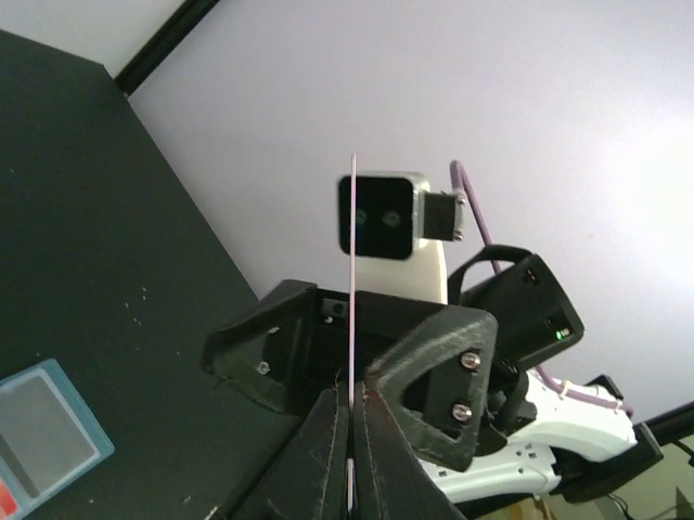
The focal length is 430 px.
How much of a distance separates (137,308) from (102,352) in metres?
0.082

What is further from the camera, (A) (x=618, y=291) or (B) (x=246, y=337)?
(A) (x=618, y=291)

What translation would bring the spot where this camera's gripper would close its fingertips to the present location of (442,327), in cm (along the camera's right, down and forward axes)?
(3.5, -0.9, 6.2)

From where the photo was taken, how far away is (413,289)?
0.683 feet

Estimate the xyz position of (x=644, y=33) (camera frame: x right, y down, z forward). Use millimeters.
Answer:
(414, -321, 587)

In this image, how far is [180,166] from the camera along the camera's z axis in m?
0.828

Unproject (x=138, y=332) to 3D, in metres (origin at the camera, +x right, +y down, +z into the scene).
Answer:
(-0.249, 0.082, 0.502)

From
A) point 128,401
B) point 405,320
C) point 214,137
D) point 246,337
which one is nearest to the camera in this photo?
point 246,337

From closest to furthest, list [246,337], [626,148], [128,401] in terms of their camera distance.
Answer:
1. [246,337]
2. [128,401]
3. [626,148]

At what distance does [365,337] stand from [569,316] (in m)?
0.125

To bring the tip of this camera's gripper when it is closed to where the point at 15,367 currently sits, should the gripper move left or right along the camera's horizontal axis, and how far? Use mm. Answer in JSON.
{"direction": "left", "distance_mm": 296}

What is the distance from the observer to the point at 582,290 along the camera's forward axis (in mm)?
669

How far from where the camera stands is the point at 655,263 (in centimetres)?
63.5

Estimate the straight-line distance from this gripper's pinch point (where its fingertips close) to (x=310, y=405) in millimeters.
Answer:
123

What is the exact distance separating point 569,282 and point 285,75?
0.588 meters

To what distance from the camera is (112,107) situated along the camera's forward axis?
2.328 ft

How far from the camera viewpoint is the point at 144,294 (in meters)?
0.543

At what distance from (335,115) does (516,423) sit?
0.575 metres

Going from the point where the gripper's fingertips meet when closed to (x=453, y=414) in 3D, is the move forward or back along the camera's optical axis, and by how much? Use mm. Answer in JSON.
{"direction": "forward", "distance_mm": 72}

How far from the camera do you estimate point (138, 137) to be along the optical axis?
0.723m

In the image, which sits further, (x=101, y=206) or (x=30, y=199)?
(x=101, y=206)

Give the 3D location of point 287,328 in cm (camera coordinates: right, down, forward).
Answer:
(-2.9, 3.1, 20.4)

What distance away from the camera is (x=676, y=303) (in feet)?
2.091

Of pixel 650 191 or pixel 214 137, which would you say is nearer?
pixel 650 191

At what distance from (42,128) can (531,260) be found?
62.2cm

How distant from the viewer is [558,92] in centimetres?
62.9

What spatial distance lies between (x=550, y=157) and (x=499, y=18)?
0.222 m
